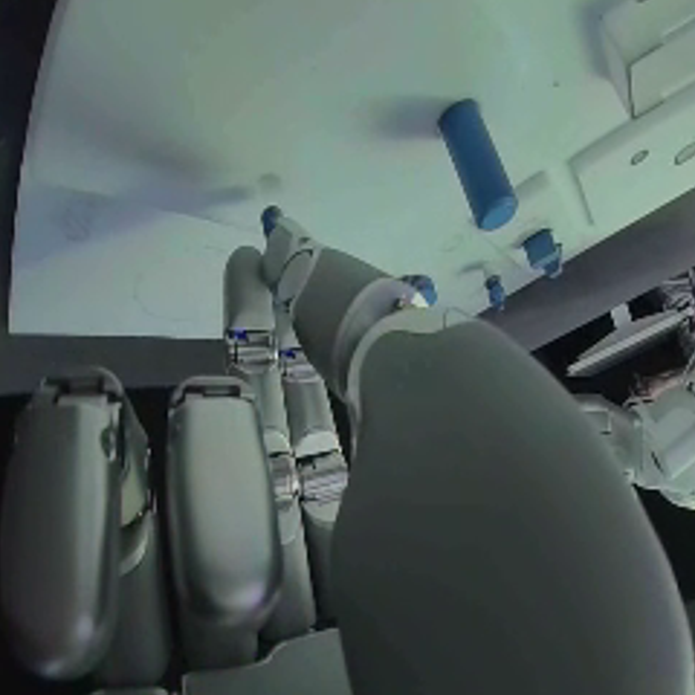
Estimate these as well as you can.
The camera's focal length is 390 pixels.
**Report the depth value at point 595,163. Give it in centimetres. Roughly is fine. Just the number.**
19

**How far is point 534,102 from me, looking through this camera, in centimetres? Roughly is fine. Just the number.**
15

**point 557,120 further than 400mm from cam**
no

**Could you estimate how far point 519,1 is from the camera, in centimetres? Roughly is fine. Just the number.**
11

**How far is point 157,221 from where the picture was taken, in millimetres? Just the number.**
156

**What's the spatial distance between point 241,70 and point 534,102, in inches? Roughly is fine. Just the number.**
5

